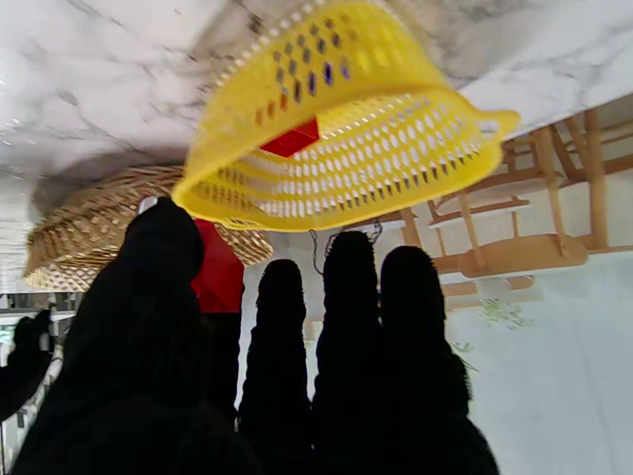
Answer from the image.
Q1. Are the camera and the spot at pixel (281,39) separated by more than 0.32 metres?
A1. Nope.

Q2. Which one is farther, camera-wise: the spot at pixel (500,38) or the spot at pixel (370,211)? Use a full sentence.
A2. In this photo, of the spot at pixel (500,38) and the spot at pixel (370,211), the more distant one is the spot at pixel (370,211).

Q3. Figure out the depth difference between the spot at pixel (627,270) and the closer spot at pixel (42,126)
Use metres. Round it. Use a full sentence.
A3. From the viewpoint, the spot at pixel (627,270) is farther than the spot at pixel (42,126) by approximately 0.36 metres.

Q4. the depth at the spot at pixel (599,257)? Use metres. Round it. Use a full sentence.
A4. Seen from the camera, the spot at pixel (599,257) lies at a depth of 0.60 metres.

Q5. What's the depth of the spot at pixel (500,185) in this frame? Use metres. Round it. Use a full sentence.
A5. The spot at pixel (500,185) sits 0.65 metres from the camera.

